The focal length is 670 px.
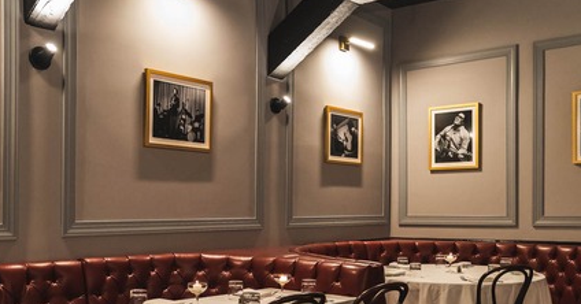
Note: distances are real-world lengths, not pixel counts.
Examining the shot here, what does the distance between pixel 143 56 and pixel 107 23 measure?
1.19ft

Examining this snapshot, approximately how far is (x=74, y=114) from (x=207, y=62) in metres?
1.36

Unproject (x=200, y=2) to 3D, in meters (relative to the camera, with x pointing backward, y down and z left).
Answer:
(-5.28, -1.16, 0.71)

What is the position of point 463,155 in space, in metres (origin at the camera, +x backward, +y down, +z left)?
(-6.93, 0.05, -1.71)

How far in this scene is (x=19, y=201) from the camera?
3.95m

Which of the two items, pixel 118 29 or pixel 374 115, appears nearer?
pixel 118 29

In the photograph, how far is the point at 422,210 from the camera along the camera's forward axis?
7.16 meters

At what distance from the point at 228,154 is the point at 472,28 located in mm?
3034

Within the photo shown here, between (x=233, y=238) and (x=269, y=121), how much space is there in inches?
43.4

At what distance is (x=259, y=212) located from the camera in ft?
18.6

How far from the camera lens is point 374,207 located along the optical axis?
712 centimetres

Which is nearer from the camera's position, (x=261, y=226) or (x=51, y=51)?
(x=51, y=51)

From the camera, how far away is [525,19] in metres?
6.69

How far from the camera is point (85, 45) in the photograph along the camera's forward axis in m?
4.39

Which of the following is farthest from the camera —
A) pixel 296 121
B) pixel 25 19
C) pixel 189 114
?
pixel 296 121

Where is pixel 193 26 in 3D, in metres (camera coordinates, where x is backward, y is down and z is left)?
(-5.22, -0.96, 0.75)

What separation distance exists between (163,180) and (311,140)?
6.13 ft

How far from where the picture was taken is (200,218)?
16.9ft

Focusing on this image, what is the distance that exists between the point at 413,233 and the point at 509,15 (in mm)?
2331

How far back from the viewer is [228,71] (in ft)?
18.0

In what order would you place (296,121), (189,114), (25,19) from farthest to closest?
(296,121)
(189,114)
(25,19)

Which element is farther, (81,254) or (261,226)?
(261,226)

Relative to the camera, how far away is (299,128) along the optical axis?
20.3ft
